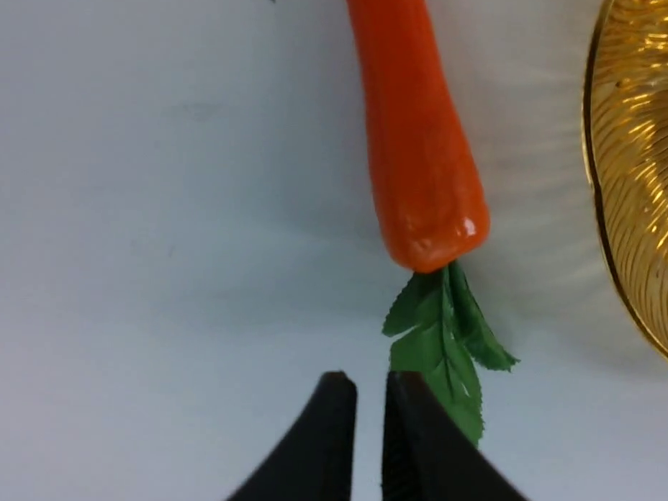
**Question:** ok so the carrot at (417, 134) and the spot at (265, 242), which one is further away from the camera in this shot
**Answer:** The spot at (265, 242)

